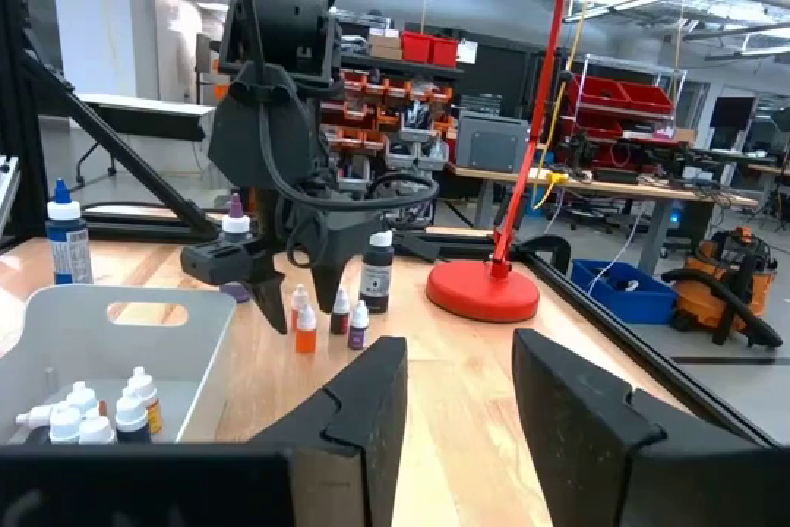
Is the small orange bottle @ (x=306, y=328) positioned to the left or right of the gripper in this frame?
left
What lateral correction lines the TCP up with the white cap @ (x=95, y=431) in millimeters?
202 left
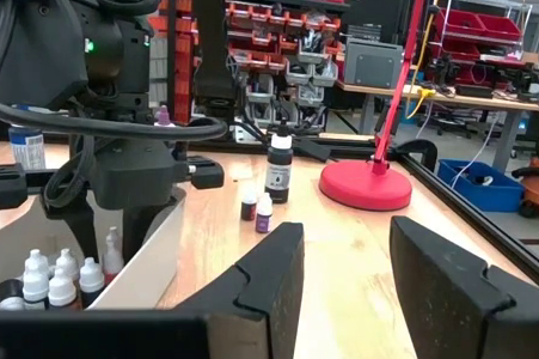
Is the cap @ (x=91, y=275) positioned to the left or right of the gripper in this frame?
left
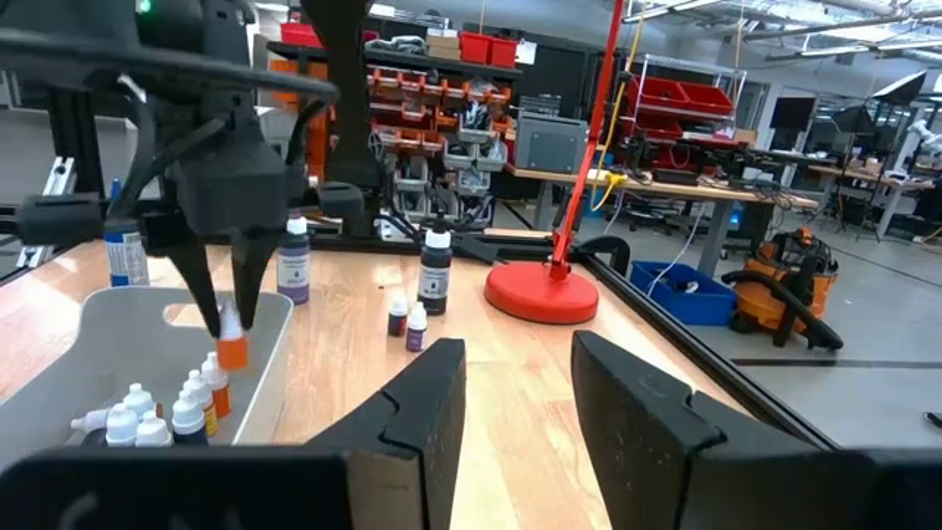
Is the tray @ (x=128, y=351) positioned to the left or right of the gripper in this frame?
left
